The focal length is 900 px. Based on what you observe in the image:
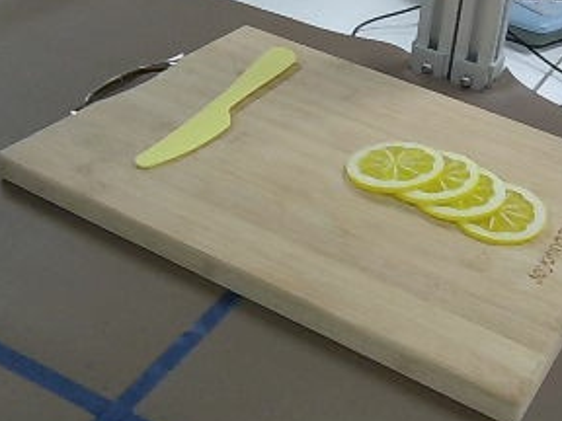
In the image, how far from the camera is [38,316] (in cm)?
46.9

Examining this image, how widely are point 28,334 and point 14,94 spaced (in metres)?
0.236

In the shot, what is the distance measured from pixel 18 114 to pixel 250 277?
23.6 centimetres

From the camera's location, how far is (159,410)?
1.385 ft

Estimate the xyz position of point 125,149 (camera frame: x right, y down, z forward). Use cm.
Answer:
(-9.1, -3.7, 55.9)

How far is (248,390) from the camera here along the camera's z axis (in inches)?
17.02

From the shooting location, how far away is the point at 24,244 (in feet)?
1.681

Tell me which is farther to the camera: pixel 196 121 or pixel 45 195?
pixel 196 121

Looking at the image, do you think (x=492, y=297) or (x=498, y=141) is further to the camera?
(x=498, y=141)

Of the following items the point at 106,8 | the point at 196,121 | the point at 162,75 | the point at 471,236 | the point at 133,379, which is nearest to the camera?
the point at 133,379

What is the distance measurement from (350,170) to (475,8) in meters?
0.179

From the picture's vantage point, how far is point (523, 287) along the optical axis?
0.468 m

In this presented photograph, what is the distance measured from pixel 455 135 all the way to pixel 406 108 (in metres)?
0.044

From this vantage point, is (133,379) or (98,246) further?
(98,246)

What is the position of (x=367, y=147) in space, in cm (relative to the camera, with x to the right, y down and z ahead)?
(5.4, -4.0, 56.4)

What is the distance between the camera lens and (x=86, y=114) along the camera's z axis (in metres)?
0.587

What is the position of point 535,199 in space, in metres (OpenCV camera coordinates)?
(0.151, -0.006, 0.525)

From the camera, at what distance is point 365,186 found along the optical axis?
0.528 metres

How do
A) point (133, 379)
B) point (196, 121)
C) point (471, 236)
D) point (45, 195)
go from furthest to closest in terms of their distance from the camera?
1. point (196, 121)
2. point (45, 195)
3. point (471, 236)
4. point (133, 379)

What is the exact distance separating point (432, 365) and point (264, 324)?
0.090 meters

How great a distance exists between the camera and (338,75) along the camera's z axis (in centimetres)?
64.9

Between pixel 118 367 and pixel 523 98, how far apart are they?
1.199 feet

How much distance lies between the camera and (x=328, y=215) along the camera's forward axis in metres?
0.512
